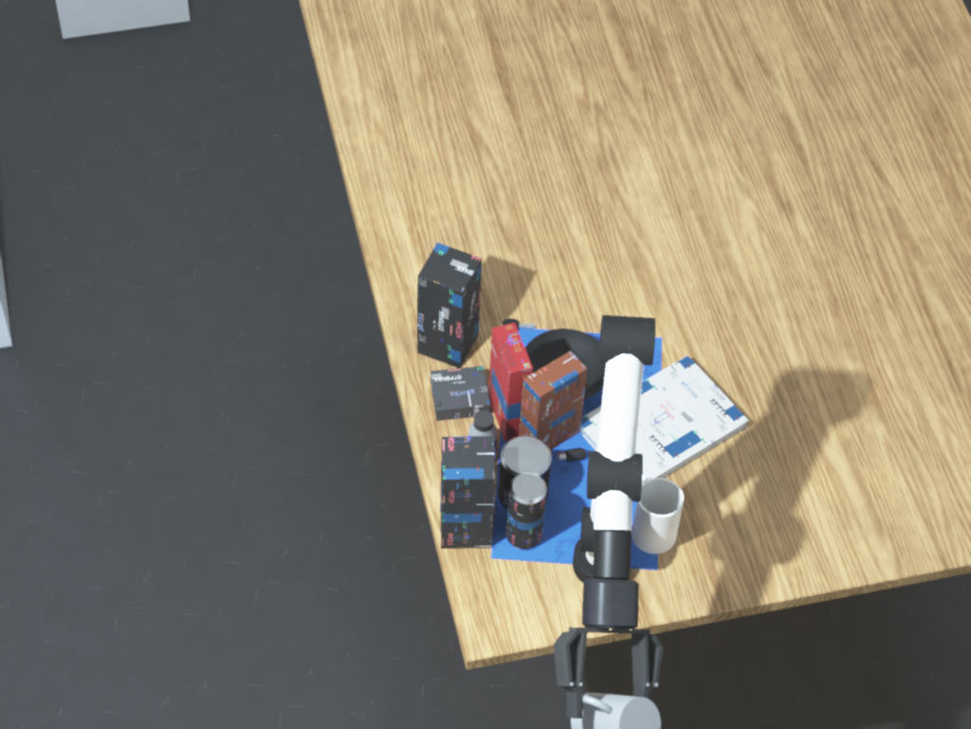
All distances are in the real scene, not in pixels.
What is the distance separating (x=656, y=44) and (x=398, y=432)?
893 mm

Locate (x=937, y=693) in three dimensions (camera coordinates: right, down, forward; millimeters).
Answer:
(801, 582, 3698)

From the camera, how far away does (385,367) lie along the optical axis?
407.5 centimetres

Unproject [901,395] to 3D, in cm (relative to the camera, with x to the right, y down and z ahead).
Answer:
(64.7, 4.8, 324.6)

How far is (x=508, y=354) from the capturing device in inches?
119.74

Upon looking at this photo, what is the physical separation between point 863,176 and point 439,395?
857 millimetres

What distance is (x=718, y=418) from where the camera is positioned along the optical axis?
3186 mm

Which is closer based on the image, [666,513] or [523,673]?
[666,513]

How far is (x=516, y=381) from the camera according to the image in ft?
9.986

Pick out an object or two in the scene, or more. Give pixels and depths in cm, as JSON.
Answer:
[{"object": "mug", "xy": [616, 713], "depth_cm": 265.3}, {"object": "can", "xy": [525, 511], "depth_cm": 296.8}]

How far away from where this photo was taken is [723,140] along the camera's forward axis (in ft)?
11.633

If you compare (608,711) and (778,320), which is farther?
(778,320)

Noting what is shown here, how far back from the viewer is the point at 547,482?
10.027 ft

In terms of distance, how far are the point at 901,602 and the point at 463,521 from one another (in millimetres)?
1147

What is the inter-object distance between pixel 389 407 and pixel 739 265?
2.966 feet

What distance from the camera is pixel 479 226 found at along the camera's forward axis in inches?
134.58

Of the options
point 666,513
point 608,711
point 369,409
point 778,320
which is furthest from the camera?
point 369,409

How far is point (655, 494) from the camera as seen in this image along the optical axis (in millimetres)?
3048
